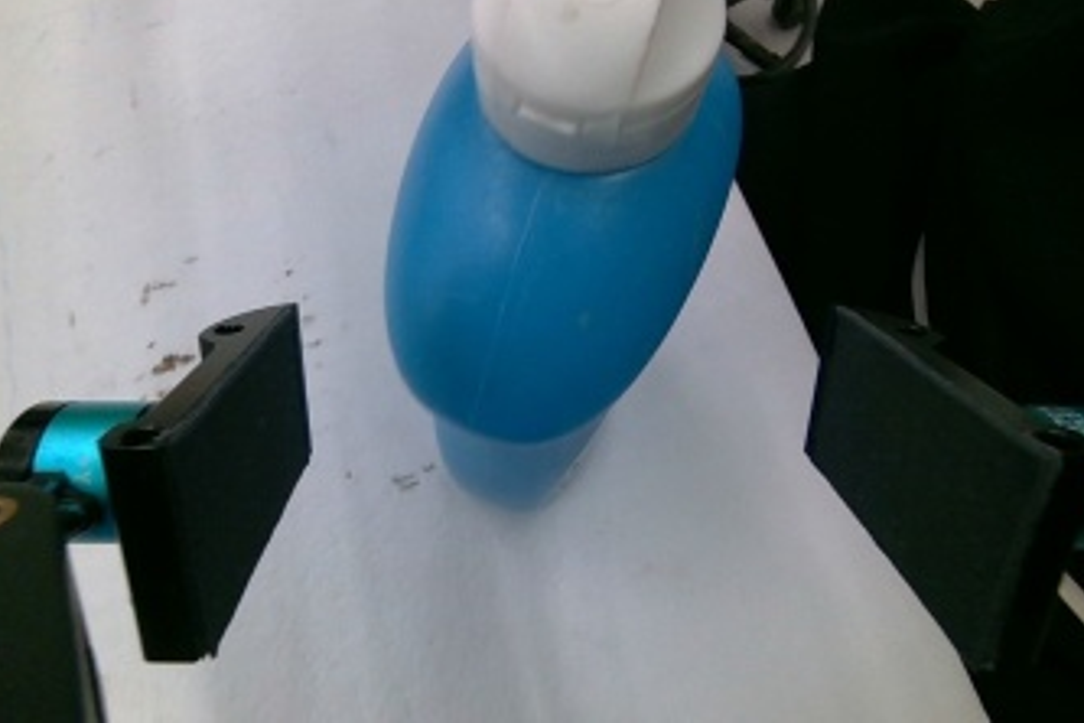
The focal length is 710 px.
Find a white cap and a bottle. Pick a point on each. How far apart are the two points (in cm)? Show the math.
White cap: pixel (600, 14), depth ~ 8.0 cm
Bottle: pixel (568, 177), depth ~ 9.7 cm
Gap in the image plane ~ 1.5 cm
Depth gap = 9.7 - 8.0 = 1.7 cm
Distance = sqrt(gap in the image plane**2 + depth gap**2) = sqrt(1.5**2 + 1.7**2) = 2.3 cm
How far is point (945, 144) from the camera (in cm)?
34.9
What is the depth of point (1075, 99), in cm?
29.5
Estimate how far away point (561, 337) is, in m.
0.104
